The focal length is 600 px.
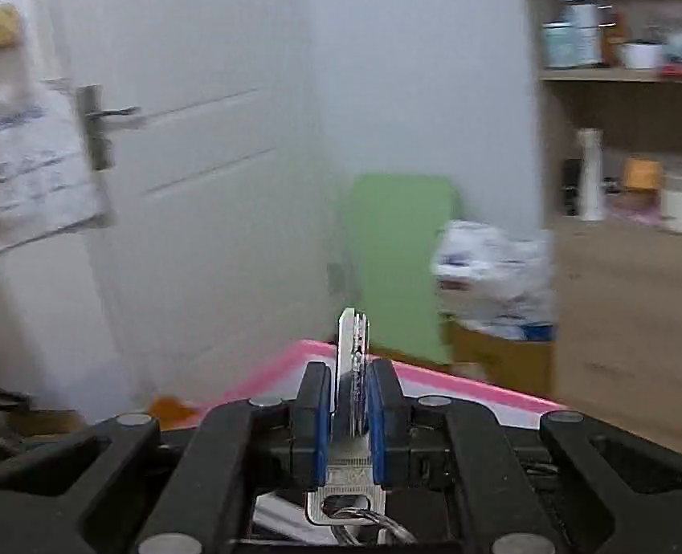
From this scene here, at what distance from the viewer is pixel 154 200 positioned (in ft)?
4.489

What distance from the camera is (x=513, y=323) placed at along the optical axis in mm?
1424

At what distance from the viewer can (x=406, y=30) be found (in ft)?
4.812

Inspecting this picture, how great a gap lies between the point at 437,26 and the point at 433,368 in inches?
38.45

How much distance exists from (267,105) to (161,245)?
1.595ft

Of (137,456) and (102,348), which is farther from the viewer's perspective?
(102,348)

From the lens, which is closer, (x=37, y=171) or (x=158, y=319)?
(x=37, y=171)

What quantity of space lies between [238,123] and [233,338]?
58.0cm

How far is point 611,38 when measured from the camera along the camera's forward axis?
97.6 cm

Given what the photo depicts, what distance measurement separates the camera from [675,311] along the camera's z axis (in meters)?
0.990

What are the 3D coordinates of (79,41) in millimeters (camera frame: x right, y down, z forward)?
(-570, -504, 1140)

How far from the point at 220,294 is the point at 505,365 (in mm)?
760

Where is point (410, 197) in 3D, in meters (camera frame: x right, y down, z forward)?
(0.194, -0.222, 1.666)

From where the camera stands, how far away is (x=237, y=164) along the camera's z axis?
1534 millimetres

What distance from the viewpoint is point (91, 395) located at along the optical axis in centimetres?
130.7

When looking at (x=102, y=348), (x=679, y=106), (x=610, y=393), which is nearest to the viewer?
(x=679, y=106)

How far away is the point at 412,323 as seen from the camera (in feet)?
5.842

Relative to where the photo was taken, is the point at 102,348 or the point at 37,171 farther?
the point at 102,348

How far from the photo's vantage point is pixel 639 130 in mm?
1108

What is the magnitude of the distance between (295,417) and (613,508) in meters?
0.054

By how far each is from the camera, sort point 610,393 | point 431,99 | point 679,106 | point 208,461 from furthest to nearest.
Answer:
point 431,99
point 610,393
point 679,106
point 208,461

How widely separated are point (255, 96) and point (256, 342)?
68.2 cm

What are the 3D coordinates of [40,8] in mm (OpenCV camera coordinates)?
(-637, -555, 1054)
